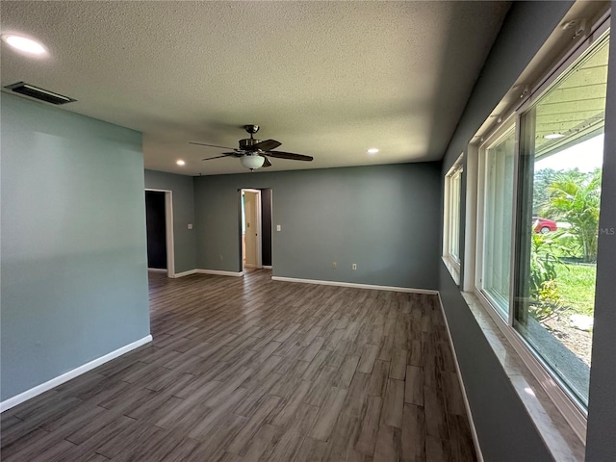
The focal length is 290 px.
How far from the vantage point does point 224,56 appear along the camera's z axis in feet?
5.46

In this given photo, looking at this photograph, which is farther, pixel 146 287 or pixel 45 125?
pixel 146 287

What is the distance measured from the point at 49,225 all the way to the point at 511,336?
3.38m

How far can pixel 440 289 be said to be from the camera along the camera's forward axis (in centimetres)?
468

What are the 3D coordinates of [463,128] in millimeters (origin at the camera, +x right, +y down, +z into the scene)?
(1372, -905, 2572)

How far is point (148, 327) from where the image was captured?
335cm

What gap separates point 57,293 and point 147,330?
1.09m

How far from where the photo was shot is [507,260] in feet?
5.65

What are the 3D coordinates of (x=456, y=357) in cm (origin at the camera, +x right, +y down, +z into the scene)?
(139, 119, 273)

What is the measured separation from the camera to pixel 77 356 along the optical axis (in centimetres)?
264

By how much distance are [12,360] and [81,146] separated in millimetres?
1817

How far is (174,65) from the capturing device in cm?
177

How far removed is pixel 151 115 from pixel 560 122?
2.92 m

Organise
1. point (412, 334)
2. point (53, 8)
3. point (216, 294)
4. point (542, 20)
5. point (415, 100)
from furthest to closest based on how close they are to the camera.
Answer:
point (216, 294) → point (412, 334) → point (415, 100) → point (53, 8) → point (542, 20)

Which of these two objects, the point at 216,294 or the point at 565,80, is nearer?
the point at 565,80

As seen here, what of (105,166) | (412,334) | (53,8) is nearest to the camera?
(53,8)

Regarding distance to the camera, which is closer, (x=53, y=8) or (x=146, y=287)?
(x=53, y=8)

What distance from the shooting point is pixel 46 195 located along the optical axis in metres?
2.41

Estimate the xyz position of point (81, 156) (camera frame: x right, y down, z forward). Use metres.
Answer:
(-2.07, -0.68, 2.67)

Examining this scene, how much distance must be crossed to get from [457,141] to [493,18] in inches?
67.5

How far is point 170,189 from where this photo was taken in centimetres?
643

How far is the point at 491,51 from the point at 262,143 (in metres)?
1.83

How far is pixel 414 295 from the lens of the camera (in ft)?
16.9
